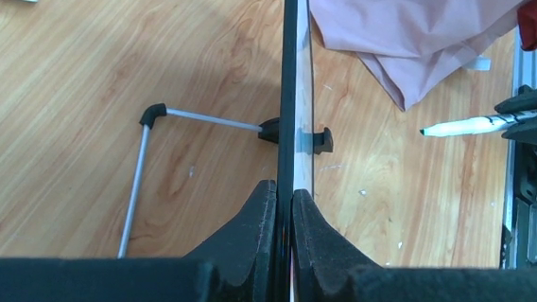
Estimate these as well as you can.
Exercise: find the lateral displacement from the fingertips to the marker @ (482, 124).
1. right: 0.116 m
2. left: 0.116 m
1. right: 0.116 m
What's the remaining forward stroke to the marker @ (482, 124)?
1. 0.083 m
2. 0.169 m
3. 0.703 m
4. 0.344 m
1. 0.083 m
